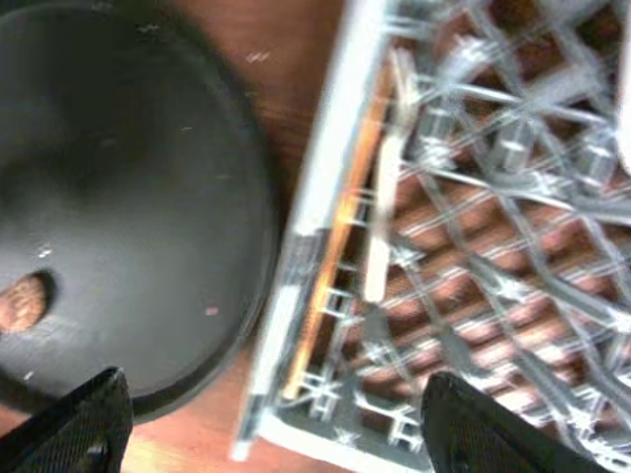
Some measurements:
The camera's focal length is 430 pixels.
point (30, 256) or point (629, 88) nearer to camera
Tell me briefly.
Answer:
Looks like point (629, 88).
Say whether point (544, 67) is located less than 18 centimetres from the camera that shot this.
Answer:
No.
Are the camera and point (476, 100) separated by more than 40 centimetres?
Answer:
No.
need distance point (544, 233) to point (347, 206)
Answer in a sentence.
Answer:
That's roughly 13.4 centimetres.
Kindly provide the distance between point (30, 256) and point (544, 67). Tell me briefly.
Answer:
41.5 centimetres or so.
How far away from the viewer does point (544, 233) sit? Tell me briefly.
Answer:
30.1 centimetres from the camera.
